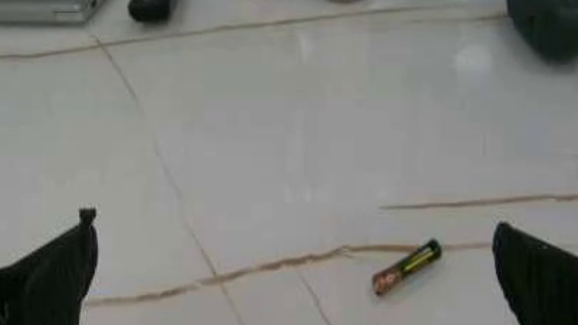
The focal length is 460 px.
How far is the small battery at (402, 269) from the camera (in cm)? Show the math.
Real span ≈ 4.4 cm
Opposite edges: (373, 289), (440, 246)
Apparent span = √((440 − 373)² + (289 − 246)²) = 80 px
Depth = focal length × real span / apparent span = 460 × 4.4 / 80 = 25.3 cm
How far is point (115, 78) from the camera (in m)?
0.44
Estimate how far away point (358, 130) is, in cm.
34.6
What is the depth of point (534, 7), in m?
0.36
